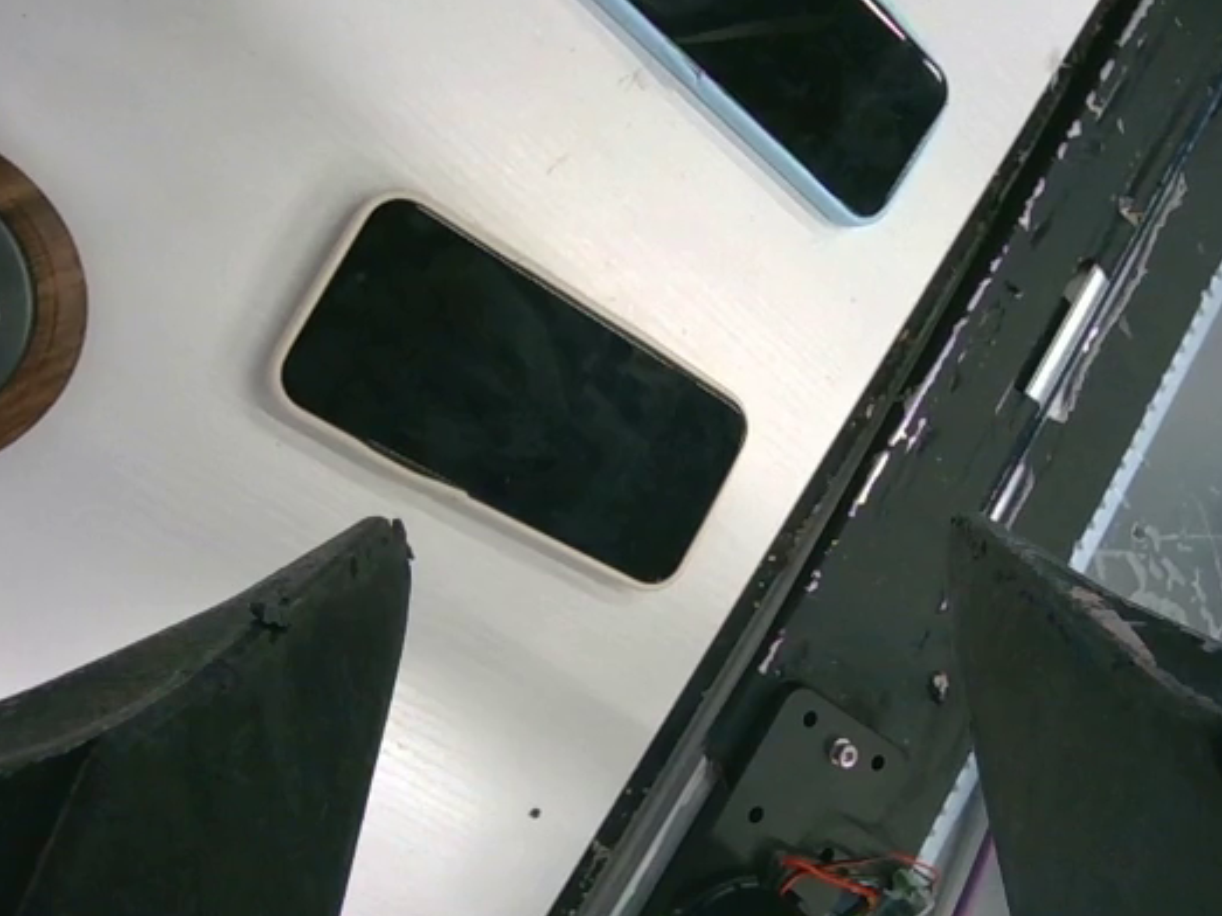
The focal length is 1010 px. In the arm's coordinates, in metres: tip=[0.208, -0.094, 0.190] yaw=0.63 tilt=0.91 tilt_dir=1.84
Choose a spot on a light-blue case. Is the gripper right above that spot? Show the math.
Light-blue case: at (611, 3)
Going straight down, the gripper lands at: (437, 444)
Offset right in the image ≈ 0.059 m
Offset up in the image ≈ 0.142 m
Image right, in the arm's axes = (cos(yaw), sin(yaw)) = (cos(0.63), sin(0.63)) = (0.808, 0.589)
Image up, in the arm's axes = (-sin(yaw), cos(yaw)) = (-0.589, 0.808)
Move = offset right * image right + offset up * image up = 0.059 * (0.808, 0.589) + 0.142 * (-0.589, 0.808) = (-0.036, 0.149) m
Target = tip + move = (0.208, -0.094) + (-0.036, 0.149) = (0.172, 0.055) m
Distance to move = sqrt((-0.036)^2 + 0.149^2) = 0.153 m
Lined up (within 0.02 m)? 0.153 >= 0.02, so no
